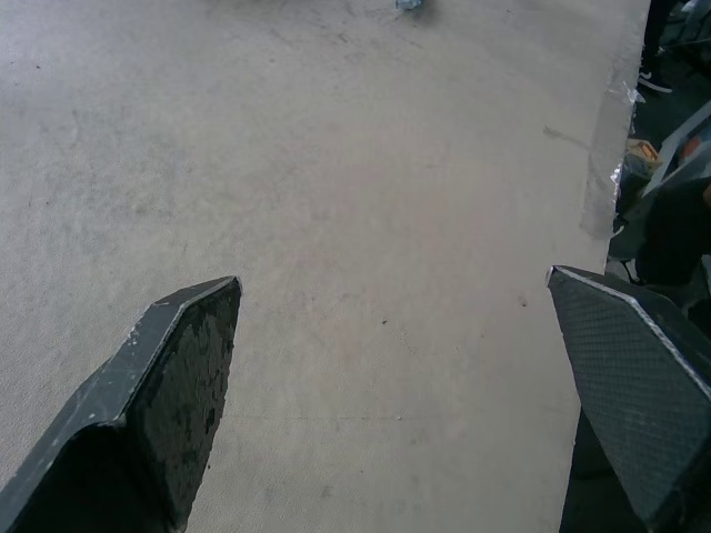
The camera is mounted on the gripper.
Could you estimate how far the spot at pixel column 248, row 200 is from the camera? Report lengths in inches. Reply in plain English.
The z-distance from the camera to the spot at pixel column 248, row 200 is 6.6 in.

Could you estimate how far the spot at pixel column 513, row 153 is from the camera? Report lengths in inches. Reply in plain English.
The z-distance from the camera to the spot at pixel column 513, row 153 is 9.1 in.

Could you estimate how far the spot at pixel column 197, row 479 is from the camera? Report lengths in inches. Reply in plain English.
The z-distance from the camera to the spot at pixel column 197, row 479 is 2.9 in.

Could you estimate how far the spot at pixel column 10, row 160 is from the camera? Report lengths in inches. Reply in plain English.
The z-distance from the camera to the spot at pixel column 10, row 160 is 5.9 in.

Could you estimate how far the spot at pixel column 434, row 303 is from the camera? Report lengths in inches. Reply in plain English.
The z-distance from the camera to the spot at pixel column 434, row 303 is 6.4 in.

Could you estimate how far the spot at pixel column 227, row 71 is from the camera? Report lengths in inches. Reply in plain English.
The z-distance from the camera to the spot at pixel column 227, row 71 is 8.3 in.

